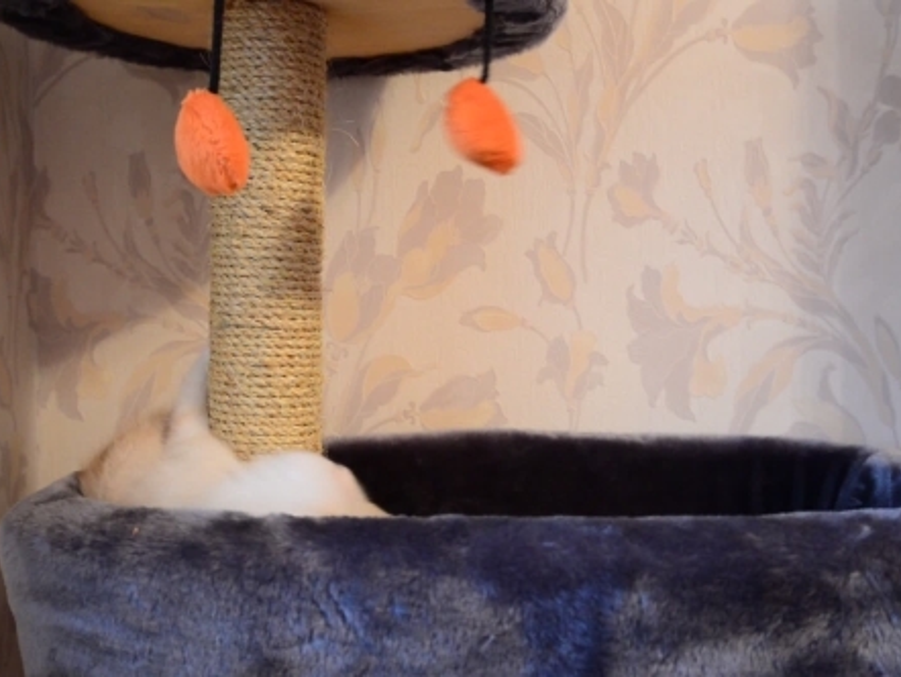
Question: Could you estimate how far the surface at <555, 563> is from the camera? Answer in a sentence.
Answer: It's about 65.6 cm away.

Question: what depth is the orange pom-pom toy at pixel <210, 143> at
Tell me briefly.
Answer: Approximately 72.6 cm.

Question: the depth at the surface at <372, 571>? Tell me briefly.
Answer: Around 65.6 cm.

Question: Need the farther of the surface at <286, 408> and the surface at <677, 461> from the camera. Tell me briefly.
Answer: Looks like the surface at <677, 461>.

